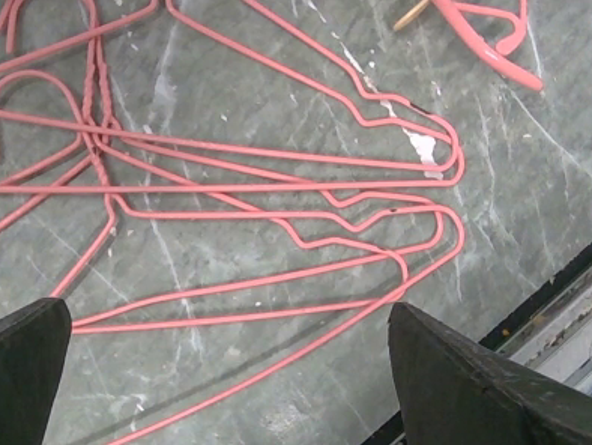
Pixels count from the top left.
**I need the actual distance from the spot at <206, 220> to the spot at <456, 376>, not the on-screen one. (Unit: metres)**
roughly 0.28 m

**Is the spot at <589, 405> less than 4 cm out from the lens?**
no

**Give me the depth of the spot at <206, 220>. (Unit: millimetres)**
roughly 372 mm

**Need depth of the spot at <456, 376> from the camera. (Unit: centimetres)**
roughly 11 cm

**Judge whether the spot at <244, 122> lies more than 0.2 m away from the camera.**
yes

